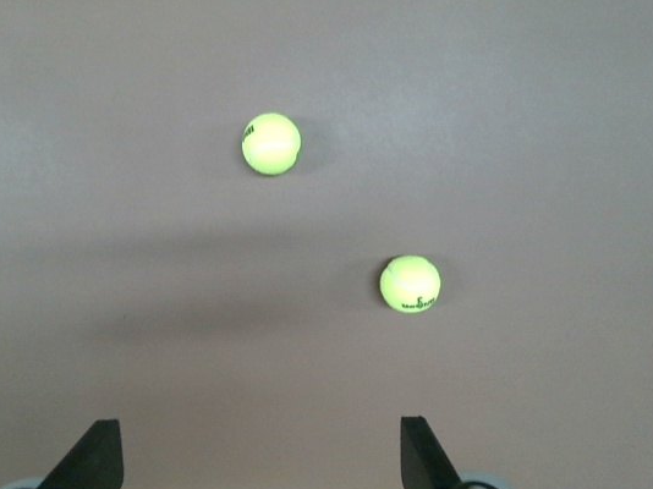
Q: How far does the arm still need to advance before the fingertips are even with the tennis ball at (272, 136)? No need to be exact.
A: Something like 37 cm.
